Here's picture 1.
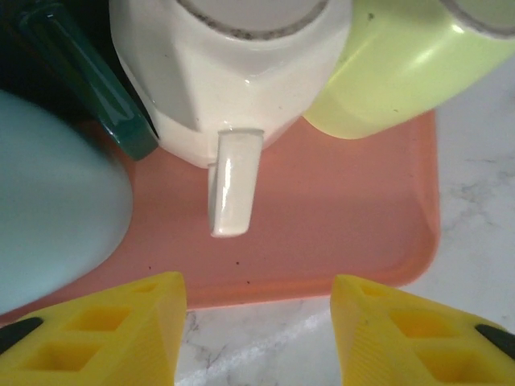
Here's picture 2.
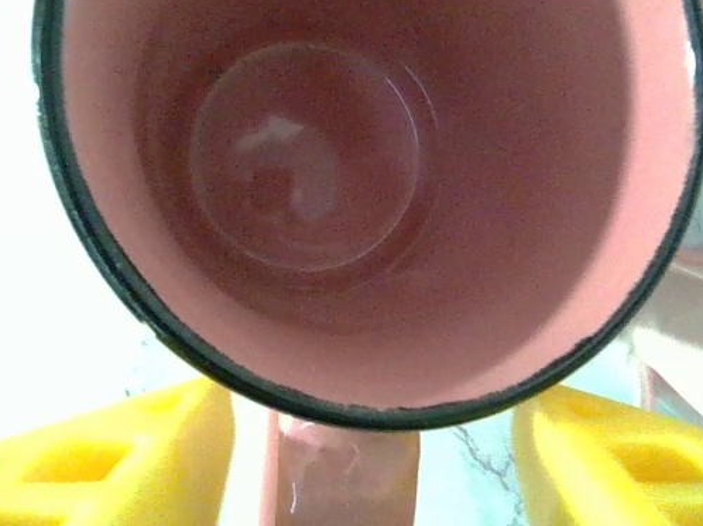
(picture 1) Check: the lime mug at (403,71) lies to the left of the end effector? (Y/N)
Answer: N.
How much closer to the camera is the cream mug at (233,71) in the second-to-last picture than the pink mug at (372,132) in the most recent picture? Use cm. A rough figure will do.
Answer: 10 cm.
